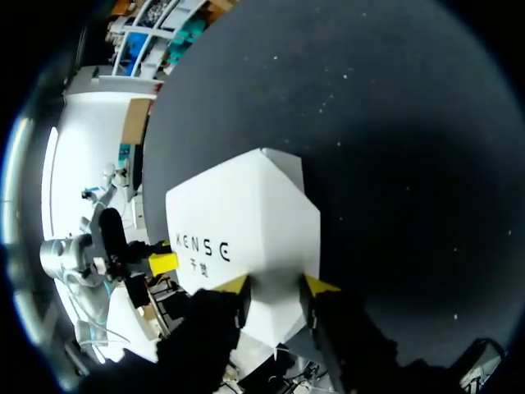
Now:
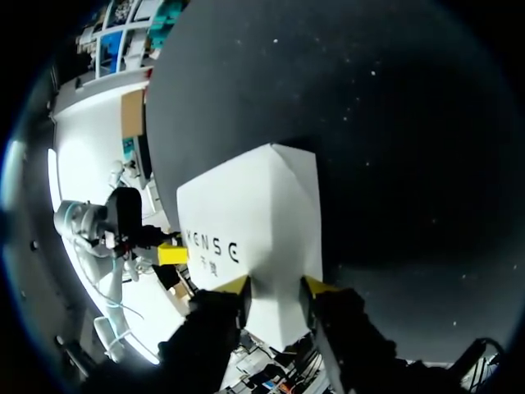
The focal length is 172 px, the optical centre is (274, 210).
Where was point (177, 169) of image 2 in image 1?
[167, 178]
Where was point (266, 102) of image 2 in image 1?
[261, 113]
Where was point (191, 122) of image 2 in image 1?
[191, 131]
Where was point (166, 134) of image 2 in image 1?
[164, 143]
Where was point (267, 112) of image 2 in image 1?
[260, 121]
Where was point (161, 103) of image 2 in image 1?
[166, 113]
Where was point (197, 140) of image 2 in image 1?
[192, 148]
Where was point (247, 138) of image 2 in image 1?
[239, 144]
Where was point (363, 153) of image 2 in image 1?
[341, 151]
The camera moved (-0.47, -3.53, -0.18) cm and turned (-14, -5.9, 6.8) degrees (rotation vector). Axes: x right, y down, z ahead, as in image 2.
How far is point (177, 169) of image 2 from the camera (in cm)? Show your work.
Match in image 1: (167, 178)
Lens distortion: too large to triangulate
Depth ≈ 32.5 cm
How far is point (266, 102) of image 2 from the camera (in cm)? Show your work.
Match in image 1: (261, 113)
Lens distortion: too large to triangulate
Depth ≈ 12.2 cm
